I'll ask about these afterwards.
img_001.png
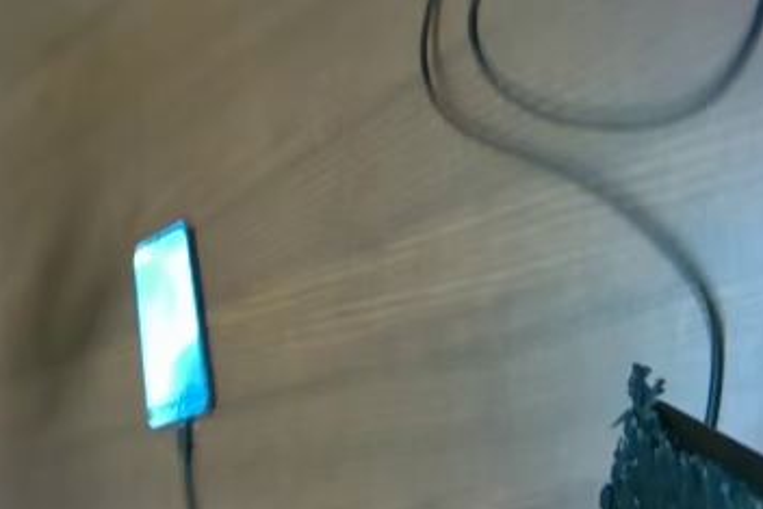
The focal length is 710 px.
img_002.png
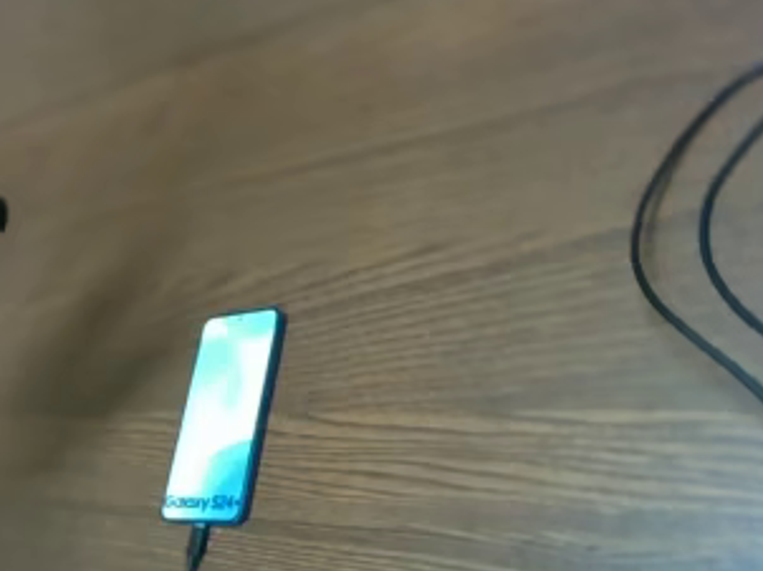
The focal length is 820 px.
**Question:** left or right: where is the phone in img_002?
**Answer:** left

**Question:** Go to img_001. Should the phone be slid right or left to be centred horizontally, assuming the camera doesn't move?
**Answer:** right

